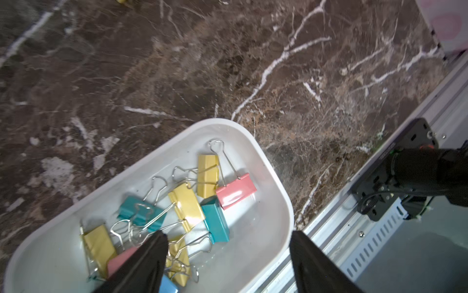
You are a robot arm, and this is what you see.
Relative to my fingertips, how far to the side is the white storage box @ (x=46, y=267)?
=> Left 17.0 cm.
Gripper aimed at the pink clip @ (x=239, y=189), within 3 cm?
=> No.
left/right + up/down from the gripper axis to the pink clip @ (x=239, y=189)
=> Right 1.4 cm, then down 5.6 cm.
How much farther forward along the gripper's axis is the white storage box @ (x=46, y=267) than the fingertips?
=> Roughly 2.6 cm.
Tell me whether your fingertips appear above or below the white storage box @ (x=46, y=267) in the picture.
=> Above.
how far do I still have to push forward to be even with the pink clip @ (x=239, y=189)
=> Roughly 10.5 cm.
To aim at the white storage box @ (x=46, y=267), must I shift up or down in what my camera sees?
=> Down.
